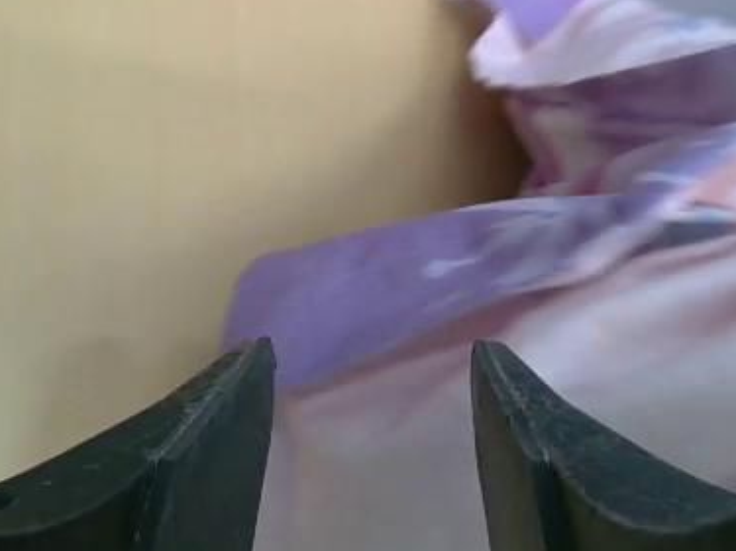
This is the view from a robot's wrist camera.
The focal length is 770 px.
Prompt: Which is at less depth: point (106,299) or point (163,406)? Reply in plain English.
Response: Should be point (163,406).

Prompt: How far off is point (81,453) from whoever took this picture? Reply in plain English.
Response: Point (81,453) sits about 0.09 m away.

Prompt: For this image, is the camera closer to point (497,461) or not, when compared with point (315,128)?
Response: yes

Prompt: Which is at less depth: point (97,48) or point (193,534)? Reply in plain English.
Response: Point (193,534) is nearer.

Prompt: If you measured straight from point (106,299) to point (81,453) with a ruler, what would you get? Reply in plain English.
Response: Looks like 0.29 m.

